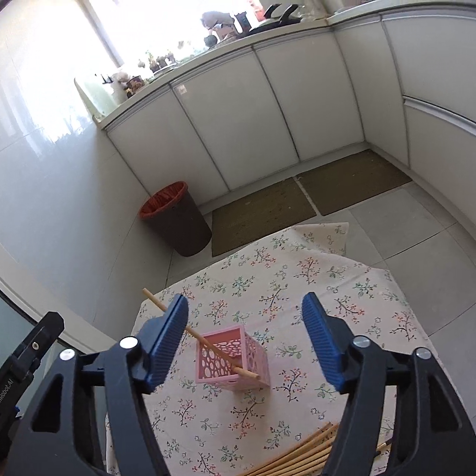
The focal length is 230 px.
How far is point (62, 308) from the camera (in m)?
0.37
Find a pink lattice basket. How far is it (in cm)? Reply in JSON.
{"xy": [214, 371], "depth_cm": 29.2}
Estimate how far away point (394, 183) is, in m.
0.84
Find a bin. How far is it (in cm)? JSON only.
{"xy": [171, 212], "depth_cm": 91.2}
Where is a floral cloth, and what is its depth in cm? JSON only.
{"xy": [209, 430], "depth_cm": 27.6}
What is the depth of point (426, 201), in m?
0.69
